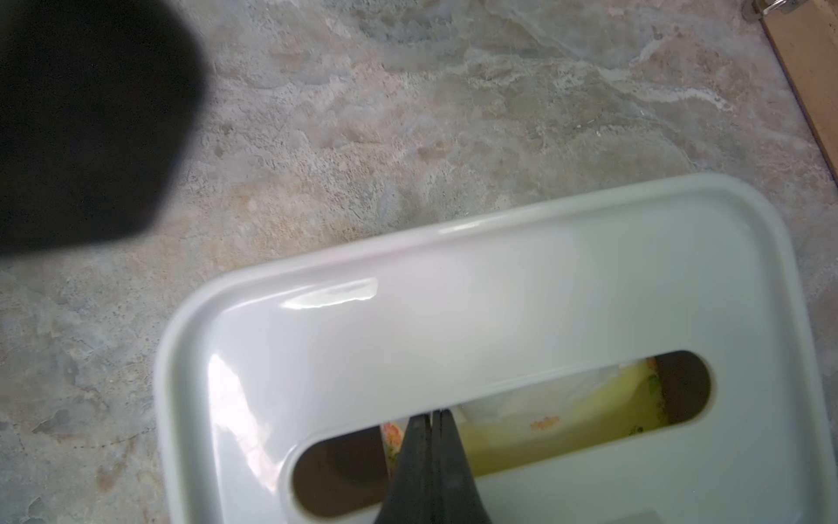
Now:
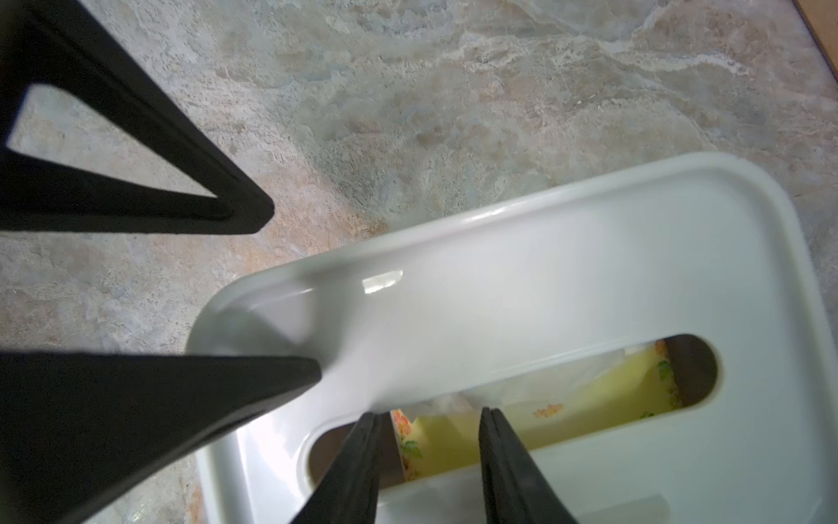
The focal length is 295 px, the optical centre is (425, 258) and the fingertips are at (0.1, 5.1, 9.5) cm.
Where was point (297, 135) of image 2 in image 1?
[290, 141]
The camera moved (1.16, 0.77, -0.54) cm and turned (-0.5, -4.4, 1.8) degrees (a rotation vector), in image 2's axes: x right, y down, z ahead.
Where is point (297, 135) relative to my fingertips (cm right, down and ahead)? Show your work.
Same point in image 1: (290, 141)
Lens distortion: small
Without the rotation = (290, 141) rotated by (0.5, 4.4, -1.8) degrees = (313, 146)
Disparity in x = 313 - 297 = 16 px
Pixels from centre = 313 - 425 = -112 px
Depth = (focal length · move right - pixels from centre · move ahead) / disparity = (295 · 1.16 - (-112) · (-0.54)) / 16 = (342.2 - 60.48) / 16 = 281.72 / 16 = 17.6 cm
Right of the camera ≈ -7.7 cm
Down from the camera ≈ -6.9 cm
Offset = (right, down, depth) - fingertips = (-7.7, -6.9, 17.6) - (0.1, 5.1, 9.5) = (-7.8, -12.0, 8.1) cm
Would the fingertips close on that exact spot? no
